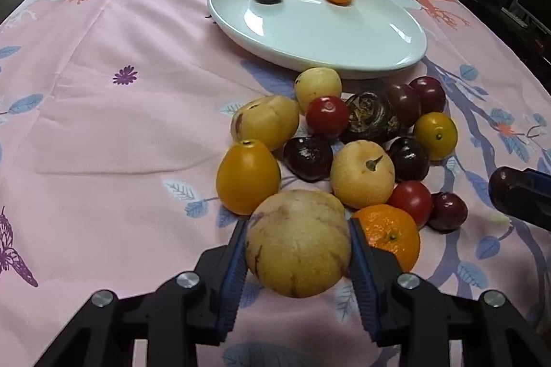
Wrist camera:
### Tell me how wide the dark purple fruit at x=309, y=158 is. Roughly is fine. Spell it out.
Three centimetres

### How far is the white plate from me, looking through this camera? Roughly is fine. Spell it out.
Thirty-three centimetres

